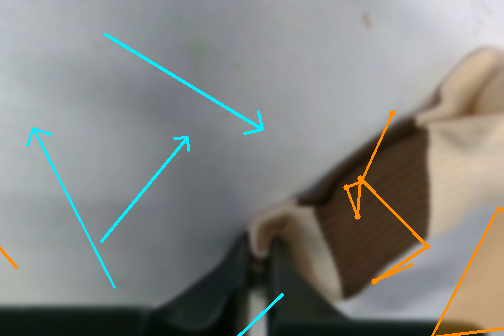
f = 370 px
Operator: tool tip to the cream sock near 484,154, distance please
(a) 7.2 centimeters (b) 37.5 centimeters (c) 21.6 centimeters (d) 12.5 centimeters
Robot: d
